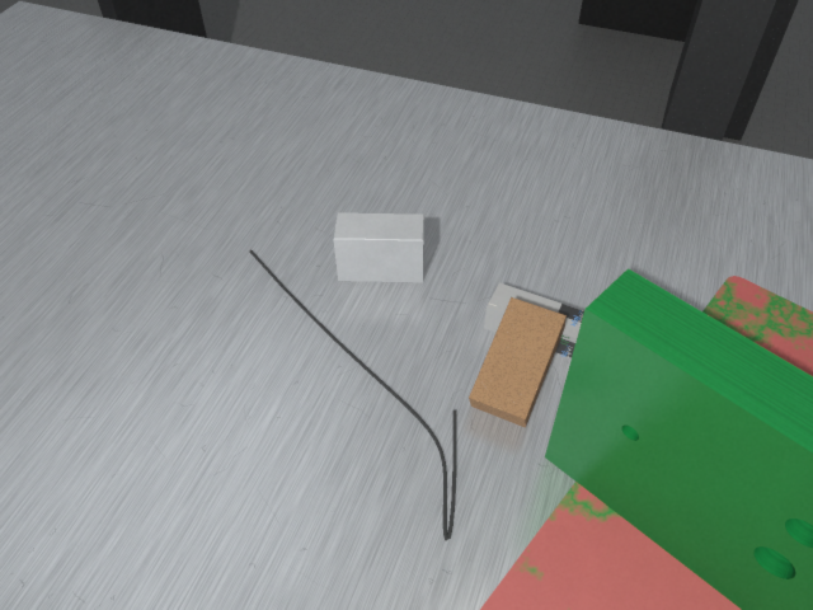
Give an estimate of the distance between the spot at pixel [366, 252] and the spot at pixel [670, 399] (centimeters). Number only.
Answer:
31.3
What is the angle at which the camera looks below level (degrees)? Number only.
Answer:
49
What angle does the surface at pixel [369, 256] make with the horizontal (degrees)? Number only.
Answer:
90
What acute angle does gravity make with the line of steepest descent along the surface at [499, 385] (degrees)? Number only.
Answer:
70
